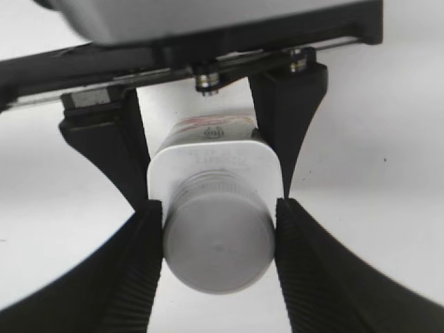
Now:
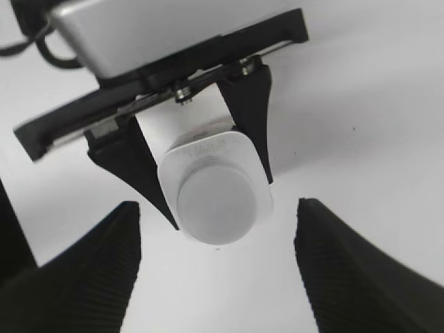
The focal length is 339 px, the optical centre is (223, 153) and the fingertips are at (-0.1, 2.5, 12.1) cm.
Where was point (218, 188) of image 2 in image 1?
[224, 223]
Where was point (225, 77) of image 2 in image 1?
[268, 69]
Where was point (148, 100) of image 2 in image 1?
[156, 74]
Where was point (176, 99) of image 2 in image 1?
[197, 85]
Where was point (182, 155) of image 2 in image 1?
[187, 156]
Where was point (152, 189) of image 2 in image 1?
[134, 185]
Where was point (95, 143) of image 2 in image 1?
[73, 114]
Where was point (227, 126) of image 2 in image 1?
[247, 127]
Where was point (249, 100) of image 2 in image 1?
[292, 109]
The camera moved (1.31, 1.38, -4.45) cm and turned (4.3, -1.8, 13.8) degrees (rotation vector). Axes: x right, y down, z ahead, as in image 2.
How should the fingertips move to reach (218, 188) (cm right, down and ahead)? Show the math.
Match in image 1: (224, 223)
Lens distortion: small
With the camera's turn undone = (224, 223) rotated by (-4.3, 1.8, -13.8) degrees = (255, 246)
Disparity in y = 246 - 188 = 58 px
Pixels from centre = 246 - 153 = 93 px
Depth = (focal length * move down - pixels from centre * move ahead) / disparity = (339 * 1.38 - 93 * (-4.45)) / 58 = (467.82 - (-413.85)) / 58 = 881.67 / 58 = 15.2 cm
Right of the camera = (x - centre x) * depth / focal length = (218 - 223) * 15.2 / 339 = -0.2 cm
Down from the camera = (y - centre y) * depth / focal length = (188 - 153) * 15.2 / 339 = 1.6 cm
From the fingertips = (right, down, depth) - fingertips = (-0.2, 1.6, 15.2) - (-0.1, 2.5, 12.1) = (-0.1, -0.9, 3.1) cm
If I closed now, would that point be between the fingertips? no
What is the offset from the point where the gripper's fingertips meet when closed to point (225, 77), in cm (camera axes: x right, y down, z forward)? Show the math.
Match in image 1: (268, 69)
Lens distortion: small
With the camera's turn undone = (268, 69) rotated by (-4.3, 1.8, -13.8) degrees = (260, 86)
Disparity in x = 260 - 225 = 35 px
Pixels from centre = 260 - 223 = 37 px
Depth = (focal length * move right - pixels from centre * move ahead) / disparity = (339 * 1.31 - 37 * (-4.45)) / 35 = (444.09 - (-164.65)) / 35 = 608.74 / 35 = 17.4 cm
Right of the camera = (x - centre x) * depth / focal length = (225 - 223) * 17.4 / 339 = 0.1 cm
Down from the camera = (y - centre y) * depth / focal length = (77 - 153) * 17.4 / 339 = -3.9 cm
From the fingertips = (right, down, depth) - fingertips = (0.1, -3.9, 17.4) - (-0.1, 2.5, 12.1) = (0.2, -6.4, 5.3) cm
If I closed now, would that point be between the fingertips? no
